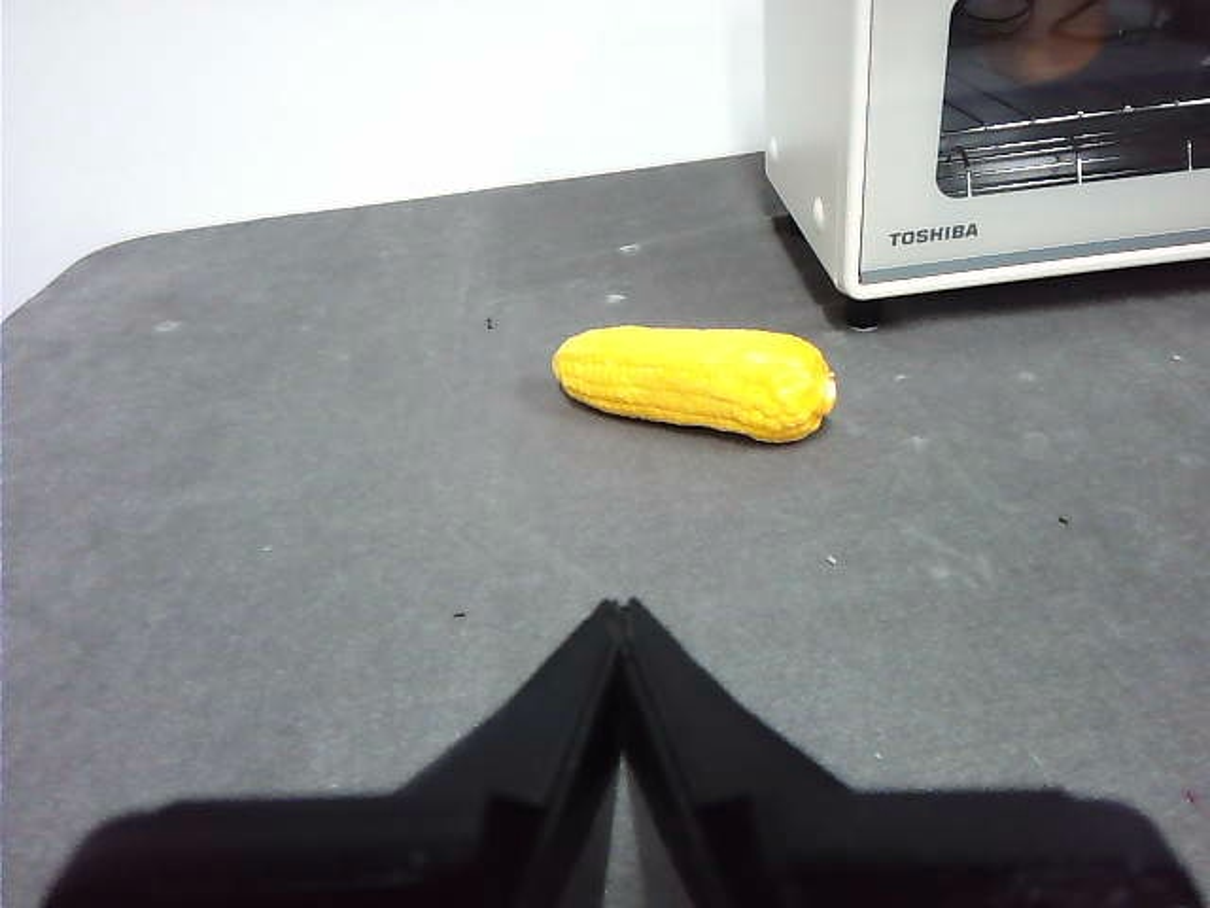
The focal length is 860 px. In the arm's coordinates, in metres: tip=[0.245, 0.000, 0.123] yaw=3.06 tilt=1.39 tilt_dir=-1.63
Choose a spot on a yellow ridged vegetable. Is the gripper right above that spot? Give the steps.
Yellow ridged vegetable: pixel (762, 386)
Spot straight below the gripper: below the image
Error right in the image: about 0.050 m
Error up in the image: about 0.224 m
Image right, in the arm's axes = (cos(yaw), sin(yaw)) = (cos(3.06), sin(3.06)) = (-0.997, 0.082)
Image up, in the arm's axes = (-sin(yaw), cos(yaw)) = (-0.082, -0.997)
Move = error right * image right + error up * image up = 0.050 * (-0.997, 0.082) + 0.224 * (-0.082, -0.997) = (-0.068, -0.219) m
Target = tip + move = (0.245, 0.000) + (-0.068, -0.219) = (0.177, -0.219) m
Distance to move = sqrt((-0.068)^2 + (-0.219)^2) = 0.229 m
Lined up (within 0.02 m)? 0.229 >= 0.02, so no
